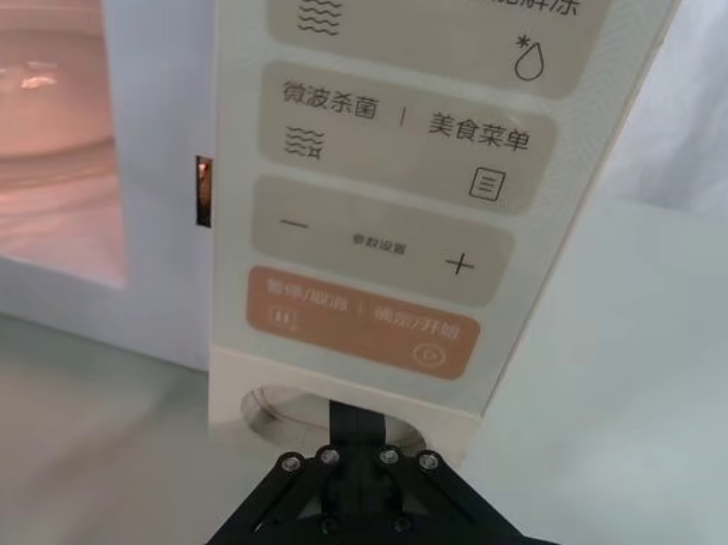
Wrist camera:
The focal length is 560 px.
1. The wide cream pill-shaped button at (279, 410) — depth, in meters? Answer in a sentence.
The wide cream pill-shaped button at (279, 410) appears at a camera distance of 0.170 meters.
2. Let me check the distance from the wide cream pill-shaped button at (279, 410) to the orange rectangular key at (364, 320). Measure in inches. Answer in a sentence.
The wide cream pill-shaped button at (279, 410) and the orange rectangular key at (364, 320) are 2.0 inches apart.
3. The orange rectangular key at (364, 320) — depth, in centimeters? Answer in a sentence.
The camera is separated from the orange rectangular key at (364, 320) by 14.0 centimeters.
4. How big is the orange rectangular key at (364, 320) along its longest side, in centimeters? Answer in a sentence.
The object referred to as the orange rectangular key at (364, 320) is roughly 5.9 centimeters long.
